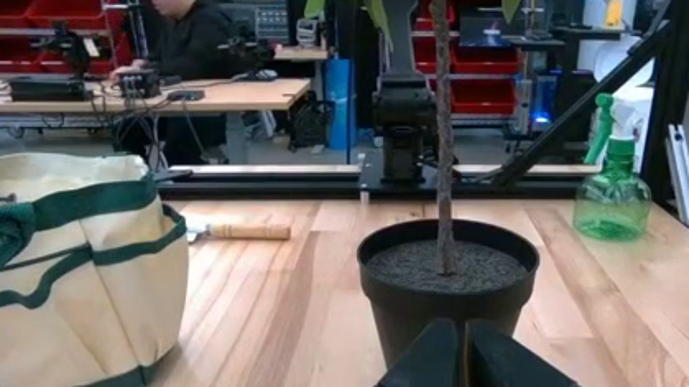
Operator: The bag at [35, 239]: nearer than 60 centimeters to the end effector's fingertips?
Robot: yep
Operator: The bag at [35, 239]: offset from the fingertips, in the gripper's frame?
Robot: left 23.7 centimeters; down 4.3 centimeters; forward 20.2 centimeters
